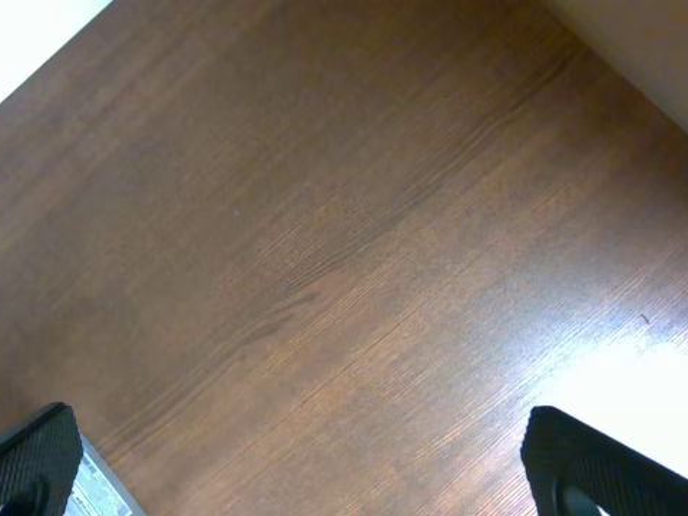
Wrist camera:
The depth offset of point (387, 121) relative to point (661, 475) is 0.43 metres.
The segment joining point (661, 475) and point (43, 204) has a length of 0.59 metres.
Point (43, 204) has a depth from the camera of 0.50 metres.
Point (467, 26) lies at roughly 0.51 metres from the camera.
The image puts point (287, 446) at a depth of 0.46 metres.
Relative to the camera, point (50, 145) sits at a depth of 0.51 metres.
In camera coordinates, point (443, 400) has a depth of 0.46 metres.
